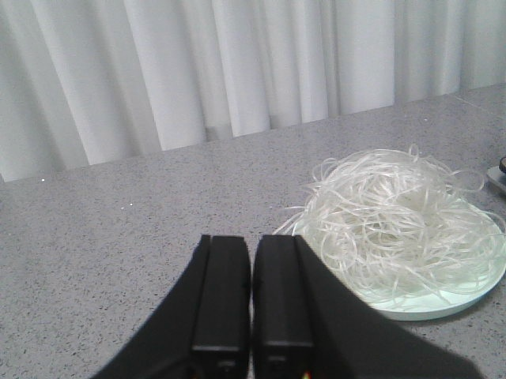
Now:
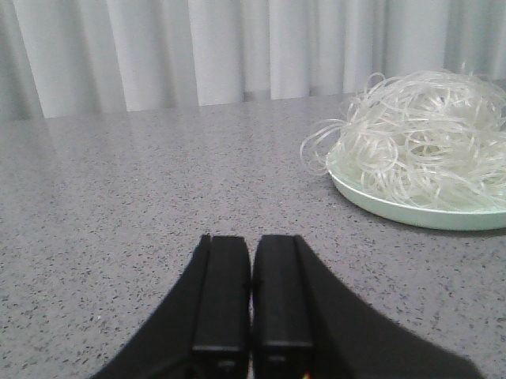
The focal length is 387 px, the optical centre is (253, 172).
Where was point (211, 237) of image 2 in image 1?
on the gripper
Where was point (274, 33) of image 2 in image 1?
[229, 74]
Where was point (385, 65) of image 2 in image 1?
[339, 90]
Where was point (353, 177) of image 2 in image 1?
hidden
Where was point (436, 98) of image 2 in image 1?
[387, 183]
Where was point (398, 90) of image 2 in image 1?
[351, 178]
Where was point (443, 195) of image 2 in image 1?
[399, 283]
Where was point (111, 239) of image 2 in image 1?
[95, 363]
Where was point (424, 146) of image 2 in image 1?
[378, 233]
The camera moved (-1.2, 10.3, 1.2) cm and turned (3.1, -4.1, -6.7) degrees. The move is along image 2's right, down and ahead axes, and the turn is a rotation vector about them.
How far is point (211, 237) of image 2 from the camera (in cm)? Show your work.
Same point in image 1: it moves with the camera, so can't triangulate
Depth ≈ 11.2 cm
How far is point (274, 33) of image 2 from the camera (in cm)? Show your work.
Same point in image 1: (229, 74)
Lens distortion: small
Corrected for the turn = (229, 74) rotated by (-3.1, 4.1, 6.7) degrees = (267, 96)
Shift in y = 96 − 33 = 63 px
Pixels from centre = 96 − 172 = -76 px
Depth = (focal length × move down − pixels from centre × move ahead) / shift = (387 × 10.3 − (-76) × 1.2) / 63 = (3986.1 − (-91.2)) / 63 = 4077.3 / 63 = 64.7 cm
